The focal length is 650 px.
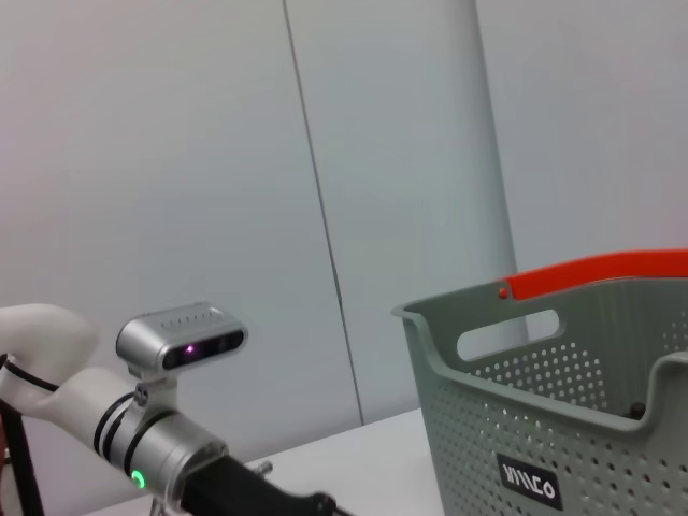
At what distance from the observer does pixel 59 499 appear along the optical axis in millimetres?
746

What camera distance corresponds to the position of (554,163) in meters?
0.81

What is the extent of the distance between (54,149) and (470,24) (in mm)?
557

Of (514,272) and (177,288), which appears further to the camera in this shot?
(514,272)

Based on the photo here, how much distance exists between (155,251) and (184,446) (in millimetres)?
383

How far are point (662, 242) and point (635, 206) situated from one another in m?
0.05

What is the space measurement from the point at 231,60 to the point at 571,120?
0.41m

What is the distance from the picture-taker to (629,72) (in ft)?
2.25

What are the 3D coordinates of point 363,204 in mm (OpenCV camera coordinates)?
(17, -74, 863)

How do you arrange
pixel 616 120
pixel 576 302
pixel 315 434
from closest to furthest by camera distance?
1. pixel 576 302
2. pixel 616 120
3. pixel 315 434

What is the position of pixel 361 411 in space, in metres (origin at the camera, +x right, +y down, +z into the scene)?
(0.015, 0.204, 0.881)

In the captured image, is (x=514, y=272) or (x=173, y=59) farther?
(x=514, y=272)

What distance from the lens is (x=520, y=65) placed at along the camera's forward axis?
0.82 m

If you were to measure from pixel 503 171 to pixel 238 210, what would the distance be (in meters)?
0.37

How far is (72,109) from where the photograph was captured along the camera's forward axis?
73.3 cm

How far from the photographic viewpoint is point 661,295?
57.7cm

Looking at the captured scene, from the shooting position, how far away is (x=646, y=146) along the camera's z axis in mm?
684

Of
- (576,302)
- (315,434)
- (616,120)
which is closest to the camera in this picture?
(576,302)

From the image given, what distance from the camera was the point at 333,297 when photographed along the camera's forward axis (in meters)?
0.86

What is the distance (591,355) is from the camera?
60.9cm

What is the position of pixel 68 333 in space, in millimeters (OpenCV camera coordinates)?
(-208, 54, 483)

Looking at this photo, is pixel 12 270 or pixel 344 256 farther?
pixel 344 256

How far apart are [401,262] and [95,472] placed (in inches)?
17.94
